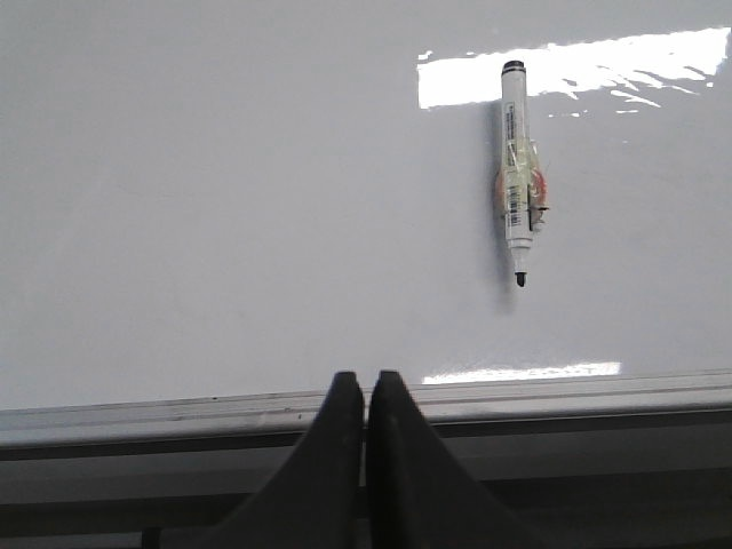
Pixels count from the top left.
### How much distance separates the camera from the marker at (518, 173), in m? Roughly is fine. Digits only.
0.32

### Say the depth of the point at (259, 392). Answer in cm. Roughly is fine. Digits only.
32

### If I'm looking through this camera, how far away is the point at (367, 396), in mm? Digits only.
284

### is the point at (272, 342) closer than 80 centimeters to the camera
yes

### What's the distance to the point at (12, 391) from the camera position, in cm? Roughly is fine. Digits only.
32

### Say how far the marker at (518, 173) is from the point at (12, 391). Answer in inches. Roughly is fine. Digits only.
12

